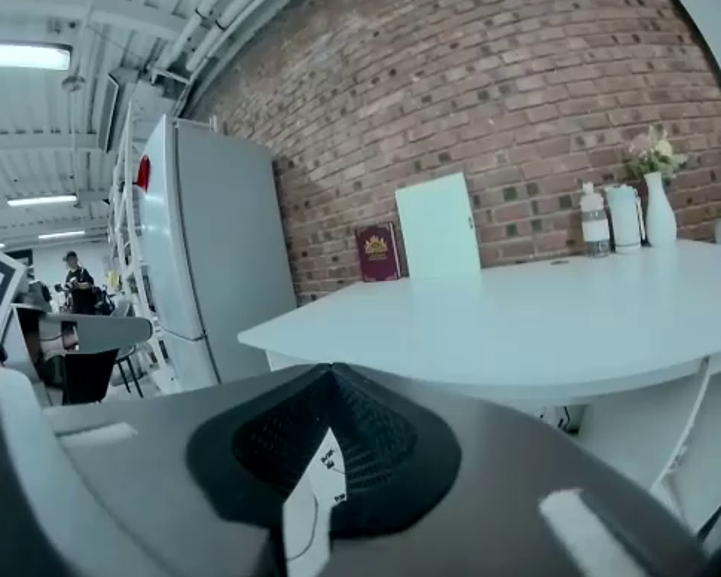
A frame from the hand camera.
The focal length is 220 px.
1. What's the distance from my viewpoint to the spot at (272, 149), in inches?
39.5
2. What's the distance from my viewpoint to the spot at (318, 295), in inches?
43.2
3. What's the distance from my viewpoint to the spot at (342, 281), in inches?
39.8
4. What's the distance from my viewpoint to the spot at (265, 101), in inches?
36.9
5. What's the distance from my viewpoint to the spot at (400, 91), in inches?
25.8
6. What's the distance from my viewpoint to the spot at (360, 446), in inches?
3.6
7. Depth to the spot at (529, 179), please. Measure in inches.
22.8
